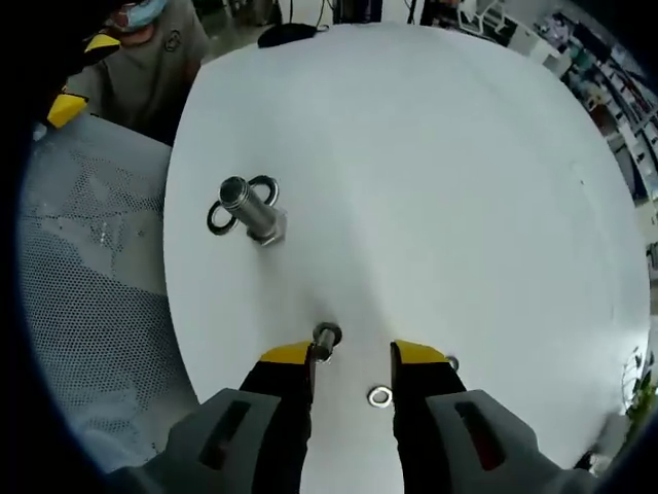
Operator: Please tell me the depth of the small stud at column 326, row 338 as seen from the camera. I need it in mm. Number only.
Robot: 142
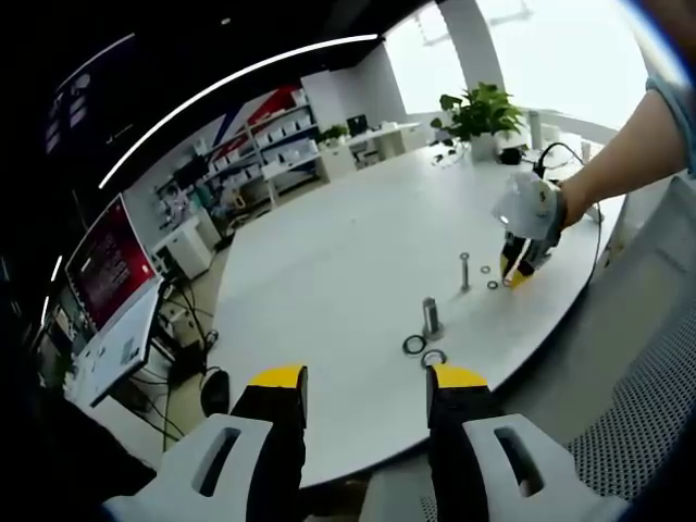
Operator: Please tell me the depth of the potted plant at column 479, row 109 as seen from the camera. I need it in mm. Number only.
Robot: 678
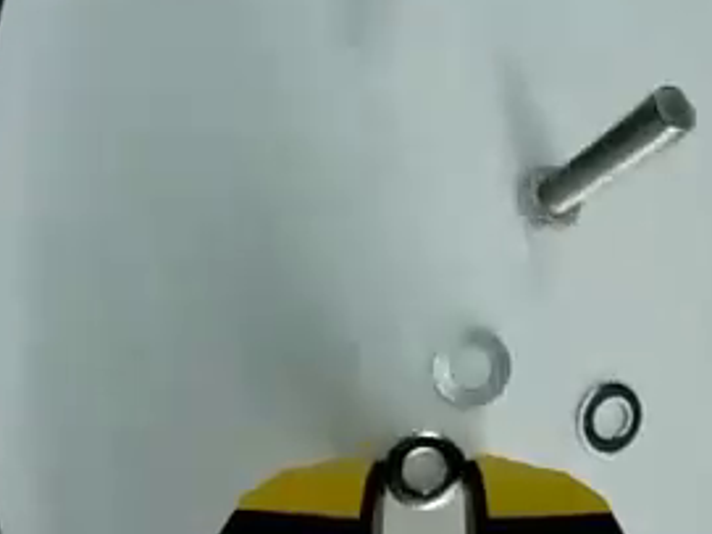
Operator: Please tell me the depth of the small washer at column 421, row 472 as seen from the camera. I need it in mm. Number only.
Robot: 128
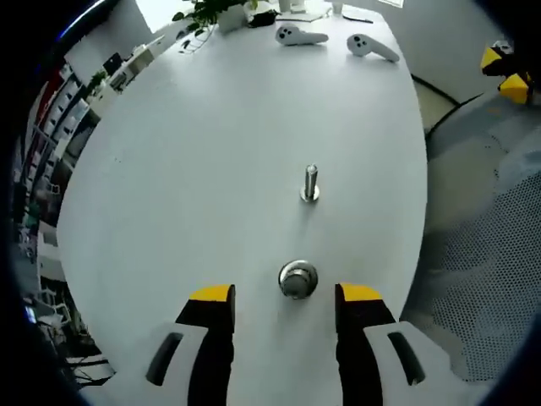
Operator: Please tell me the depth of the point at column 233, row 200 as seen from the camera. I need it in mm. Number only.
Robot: 206
